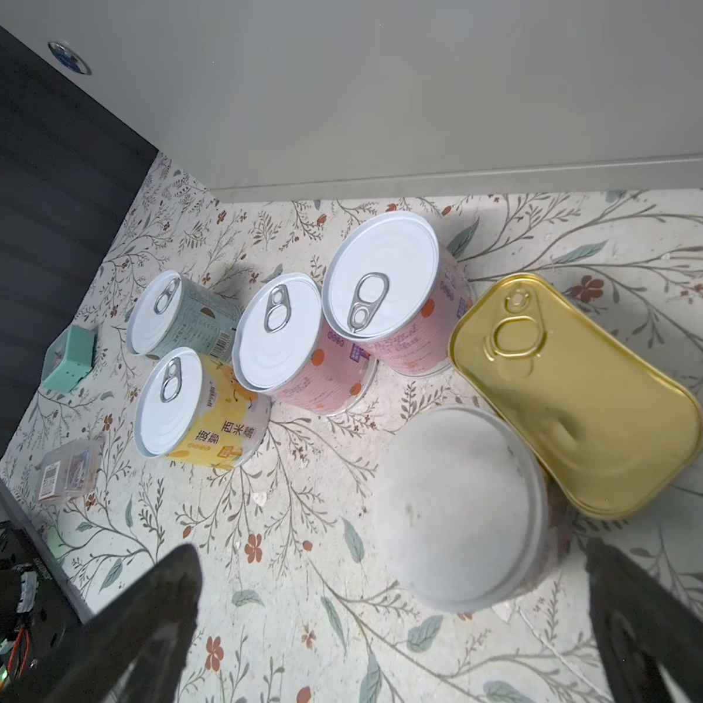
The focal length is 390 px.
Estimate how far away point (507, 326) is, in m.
0.180
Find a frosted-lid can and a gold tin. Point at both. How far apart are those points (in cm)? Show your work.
Frosted-lid can: at (457, 517), depth ≈ 13.6 cm
Gold tin: at (579, 396), depth ≈ 15.5 cm
Gap across the image ≈ 6.3 cm
Depth gap = 15.5 - 13.6 = 1.9 cm
Total distance = sqrt(gap across the image^2 + depth gap^2) = sqrt(6.3^2 + 1.9^2) = 6.6 cm
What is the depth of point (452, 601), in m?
0.129
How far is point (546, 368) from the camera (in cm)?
16.5
